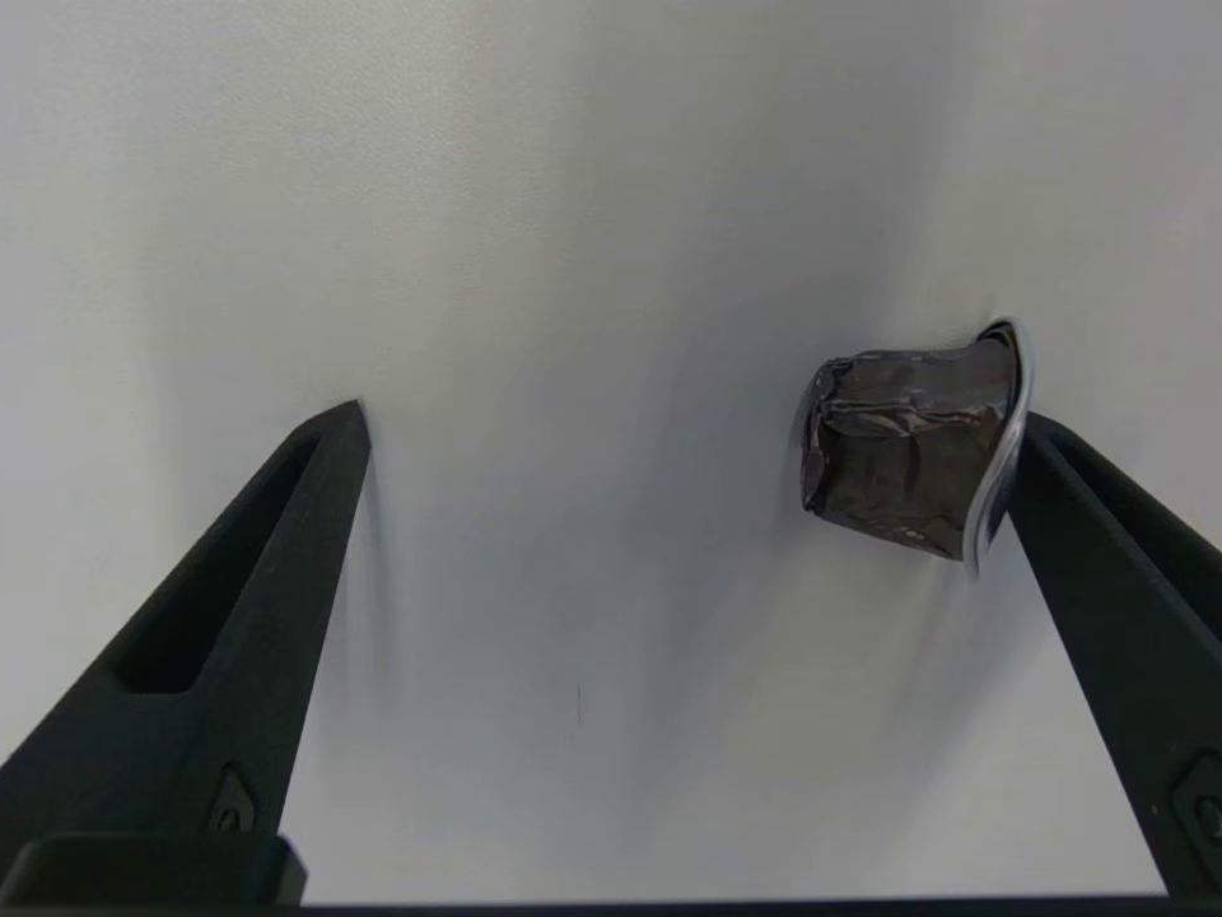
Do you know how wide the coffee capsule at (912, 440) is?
~30 mm

